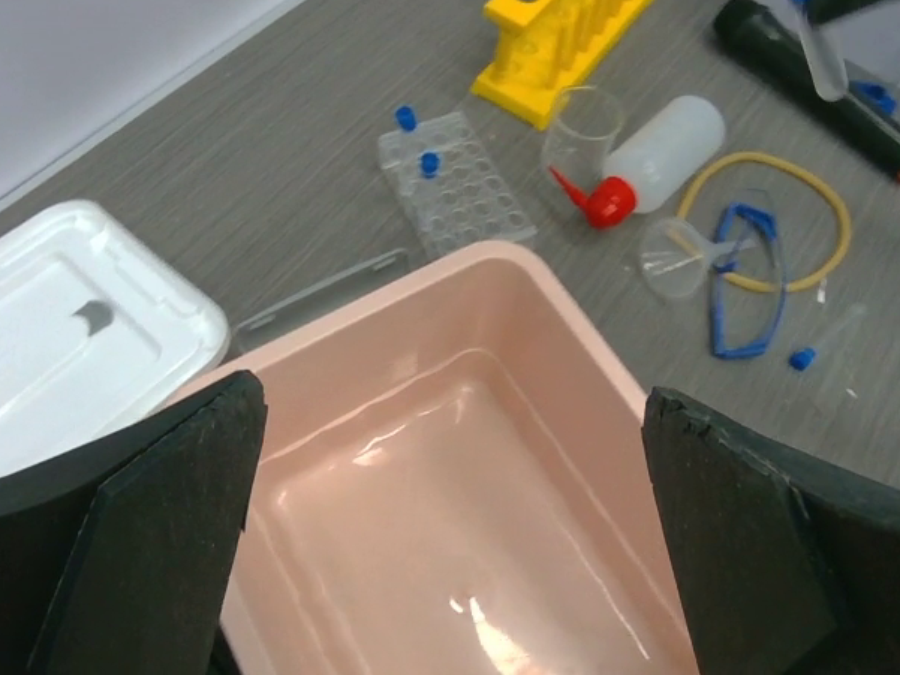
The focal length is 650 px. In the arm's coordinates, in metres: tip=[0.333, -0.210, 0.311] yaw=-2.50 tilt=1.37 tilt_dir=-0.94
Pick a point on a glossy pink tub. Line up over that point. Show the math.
Glossy pink tub: at (450, 554)
Spot straight below the gripper: (432, 570)
Error right in the image ≈ 0.011 m
Error up in the image ≈ 0.011 m
Image right, in the arm's axes = (cos(yaw), sin(yaw)) = (cos(-2.50), sin(-2.50)) = (-0.801, -0.598)
Image up, in the arm's axes = (-sin(yaw), cos(yaw)) = (0.598, -0.801)
Move = error right × image right + error up × image up = 0.011 × (-0.801, -0.598) + 0.011 × (0.598, -0.801) = (-0.002, -0.015) m
Goal = tip + move = (0.333, -0.210) + (-0.002, -0.015) = (0.331, -0.225) m
Length of the move = √((-0.002)² + (-0.015)²) = 0.015 m
Lined up already (within 0.02 m)? 0.015 < 0.02, so yes
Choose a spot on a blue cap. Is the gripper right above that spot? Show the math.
Blue cap: at (803, 356)
Spot straight below the gripper: (432, 570)
Error right in the image ≈ 0.281 m
Error up in the image ≈ 0.155 m
Image right, in the arm's axes = (cos(yaw), sin(yaw)) = (cos(-2.50), sin(-2.50)) = (-0.801, -0.598)
Image up, in the arm's axes = (-sin(yaw), cos(yaw)) = (0.598, -0.801)
Move = error right × image right + error up × image up = 0.281 × (-0.801, -0.598) + 0.155 × (0.598, -0.801) = (-0.132, -0.292) m
Goal = tip + move = (0.333, -0.210) + (-0.132, -0.292) = (0.201, -0.502) m
Length of the move = √((-0.132)² + (-0.292)²) = 0.320 m
Lined up (within 0.02 m)? 0.320 ≥ 0.02, so no
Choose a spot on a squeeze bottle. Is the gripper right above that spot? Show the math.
Squeeze bottle: at (649, 166)
Spot straight below the gripper: (432, 570)
Error right in the image ≈ 0.164 m
Error up in the image ≈ 0.295 m
Image right, in the arm's axes = (cos(yaw), sin(yaw)) = (cos(-2.50), sin(-2.50)) = (-0.801, -0.598)
Image up, in the arm's axes = (-sin(yaw), cos(yaw)) = (0.598, -0.801)
Move = error right × image right + error up × image up = 0.164 × (-0.801, -0.598) + 0.295 × (0.598, -0.801) = (0.045, -0.334) m
Goal = tip + move = (0.333, -0.210) + (0.045, -0.334) = (0.378, -0.544) m
Length of the move = √(0.045² + (-0.334)²) = 0.337 m
Lined up (within 0.02 m)? 0.337 ≥ 0.02, so no
